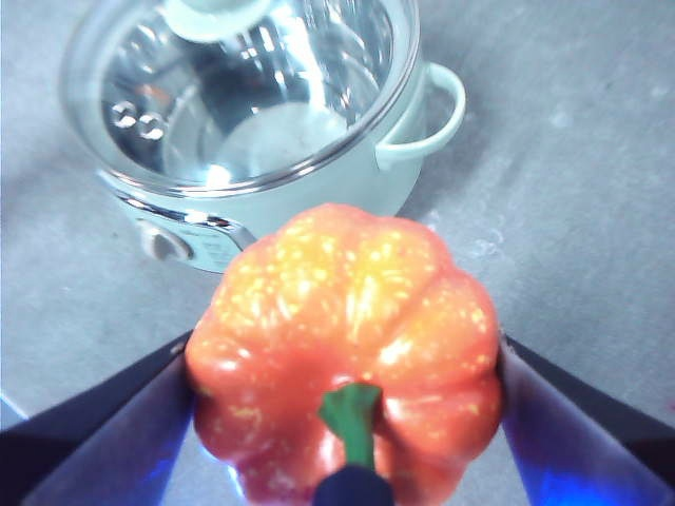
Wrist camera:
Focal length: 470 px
* **which nearer the lid @ (226, 113) or the knob @ (160, 242):** The knob
* **the knob @ (160, 242) grip opening:** 34 millimetres
* **depth to the pot:** 438 millimetres
